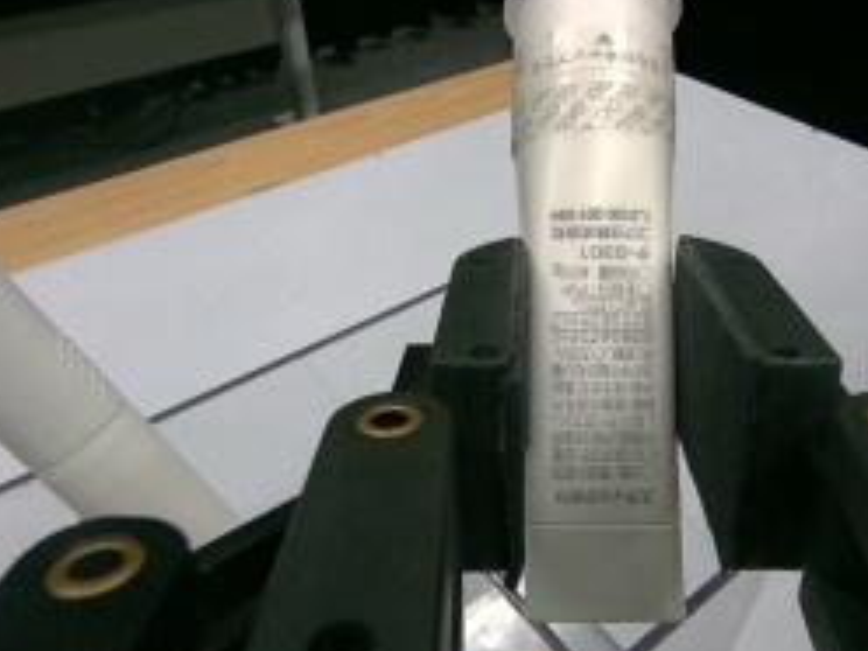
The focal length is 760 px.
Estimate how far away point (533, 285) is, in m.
0.091
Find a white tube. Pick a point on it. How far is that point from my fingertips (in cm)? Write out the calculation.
Where the fingertips would meet: at (615, 383), depth: about 11.2 cm
White tube: at (596, 288), depth: about 9.1 cm
Forward = object depth - fingertip depth = 9.1 - 11.2 = -2.1 cm
Right of the fingertips: about -0.4 cm
Down from the fingertips: about -1.3 cm
Total distance = sqrt(forward^2 + right^2 + down^2) = sqrt((-2.1)^2 + (-0.4)^2 + (-1.3)^2) = 2.5 cm
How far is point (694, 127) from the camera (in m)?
0.413
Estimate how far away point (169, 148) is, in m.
1.831
